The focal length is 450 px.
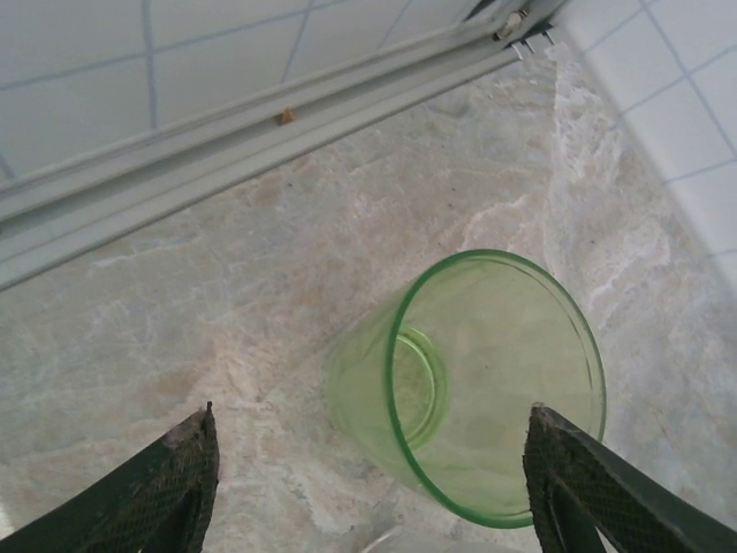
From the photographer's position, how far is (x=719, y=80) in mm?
321

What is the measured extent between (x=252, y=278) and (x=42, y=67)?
111 millimetres

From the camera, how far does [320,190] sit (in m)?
0.232

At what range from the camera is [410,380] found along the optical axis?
0.225 metres

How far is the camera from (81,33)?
0.527 ft

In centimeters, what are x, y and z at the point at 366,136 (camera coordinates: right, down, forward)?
(0.0, -7.9, 25.2)

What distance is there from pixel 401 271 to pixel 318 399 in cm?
7.9

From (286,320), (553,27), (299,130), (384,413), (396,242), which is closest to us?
(384,413)

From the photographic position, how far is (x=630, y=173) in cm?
34.0

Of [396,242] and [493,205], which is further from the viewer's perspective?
[493,205]

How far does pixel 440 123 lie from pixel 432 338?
13.2 centimetres

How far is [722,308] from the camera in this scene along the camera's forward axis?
345 millimetres

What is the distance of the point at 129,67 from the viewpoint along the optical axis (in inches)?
7.50

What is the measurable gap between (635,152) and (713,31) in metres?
0.088

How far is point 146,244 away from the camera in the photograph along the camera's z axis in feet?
0.632

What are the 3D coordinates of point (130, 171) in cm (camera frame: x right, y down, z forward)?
(-12.6, -5.7, 23.9)

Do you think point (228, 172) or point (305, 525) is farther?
point (228, 172)

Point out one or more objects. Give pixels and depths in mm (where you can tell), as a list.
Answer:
- pale green cup (495,386)
- metal rail (230,138): 273 mm
